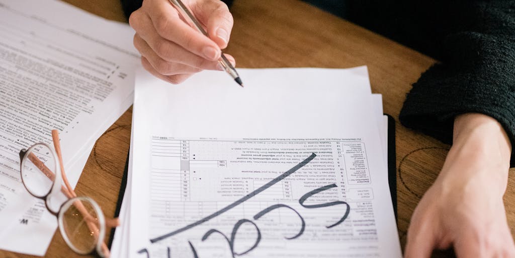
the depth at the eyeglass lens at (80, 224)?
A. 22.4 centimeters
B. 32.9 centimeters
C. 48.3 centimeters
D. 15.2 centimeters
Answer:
C. 48.3 centimeters
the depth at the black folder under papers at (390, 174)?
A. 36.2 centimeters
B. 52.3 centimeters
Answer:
B. 52.3 centimeters
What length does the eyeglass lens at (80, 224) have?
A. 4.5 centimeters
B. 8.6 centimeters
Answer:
A. 4.5 centimeters
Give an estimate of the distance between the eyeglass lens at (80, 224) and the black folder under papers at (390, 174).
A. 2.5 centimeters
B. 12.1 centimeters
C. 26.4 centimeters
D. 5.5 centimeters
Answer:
C. 26.4 centimeters
